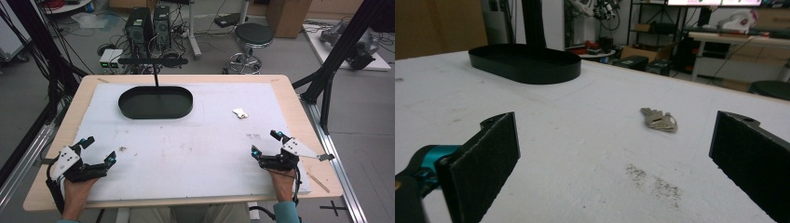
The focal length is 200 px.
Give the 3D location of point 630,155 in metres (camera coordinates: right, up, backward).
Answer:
(0.038, -0.045, -0.204)

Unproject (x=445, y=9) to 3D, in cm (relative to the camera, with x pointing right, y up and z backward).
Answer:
(-111.8, 77.5, -153.2)

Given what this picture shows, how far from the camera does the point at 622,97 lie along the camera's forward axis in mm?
330

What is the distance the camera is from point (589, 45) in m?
2.92

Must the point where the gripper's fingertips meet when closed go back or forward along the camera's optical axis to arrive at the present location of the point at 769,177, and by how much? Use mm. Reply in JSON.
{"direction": "back", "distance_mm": 47}

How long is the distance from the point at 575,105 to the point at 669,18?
311.0 centimetres

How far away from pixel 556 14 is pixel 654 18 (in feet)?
4.86

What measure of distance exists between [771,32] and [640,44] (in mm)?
1844

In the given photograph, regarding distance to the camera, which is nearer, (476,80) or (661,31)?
(476,80)

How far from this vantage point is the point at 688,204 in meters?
0.15

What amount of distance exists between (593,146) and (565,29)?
113.08 inches

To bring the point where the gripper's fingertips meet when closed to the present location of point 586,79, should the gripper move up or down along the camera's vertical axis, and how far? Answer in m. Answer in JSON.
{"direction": "up", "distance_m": 0.069}

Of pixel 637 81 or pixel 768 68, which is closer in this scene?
pixel 637 81

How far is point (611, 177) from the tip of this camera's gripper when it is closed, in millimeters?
84

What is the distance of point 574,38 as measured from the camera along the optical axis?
3035mm

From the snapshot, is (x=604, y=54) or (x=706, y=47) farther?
(x=604, y=54)

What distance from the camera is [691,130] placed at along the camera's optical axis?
247 mm

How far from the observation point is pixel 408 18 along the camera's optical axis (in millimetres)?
1405

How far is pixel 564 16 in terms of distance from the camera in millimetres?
2526

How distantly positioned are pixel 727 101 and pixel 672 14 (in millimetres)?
2994

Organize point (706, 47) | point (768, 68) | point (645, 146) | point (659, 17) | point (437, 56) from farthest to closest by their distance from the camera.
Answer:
1. point (659, 17)
2. point (706, 47)
3. point (768, 68)
4. point (437, 56)
5. point (645, 146)

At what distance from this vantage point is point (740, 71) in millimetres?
1556

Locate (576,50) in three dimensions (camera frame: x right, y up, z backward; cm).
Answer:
(-21.4, 84.9, -283.6)

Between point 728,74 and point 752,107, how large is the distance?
5.179 ft

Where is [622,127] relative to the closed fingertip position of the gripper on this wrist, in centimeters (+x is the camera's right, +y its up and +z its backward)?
(2.7, -1.4, -13.7)

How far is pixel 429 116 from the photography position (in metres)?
0.26

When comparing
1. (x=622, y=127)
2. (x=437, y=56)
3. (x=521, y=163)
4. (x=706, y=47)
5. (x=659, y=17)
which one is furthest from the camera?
(x=659, y=17)
